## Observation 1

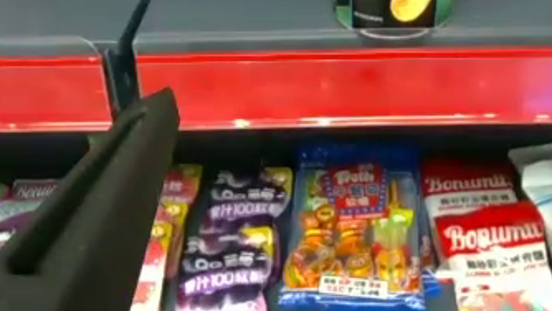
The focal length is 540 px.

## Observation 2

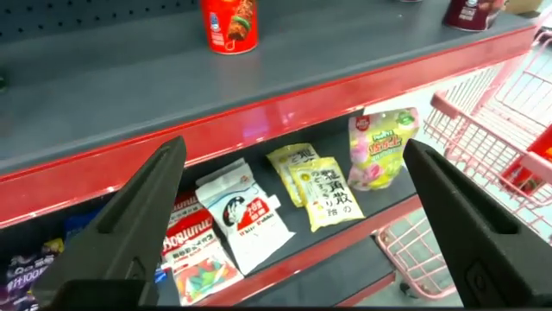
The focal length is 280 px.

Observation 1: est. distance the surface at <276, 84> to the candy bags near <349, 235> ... 0.39 meters
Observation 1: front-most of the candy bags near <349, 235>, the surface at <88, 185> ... the surface at <88, 185>
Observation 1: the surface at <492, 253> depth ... 0.59 meters
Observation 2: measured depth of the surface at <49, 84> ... 0.32 meters
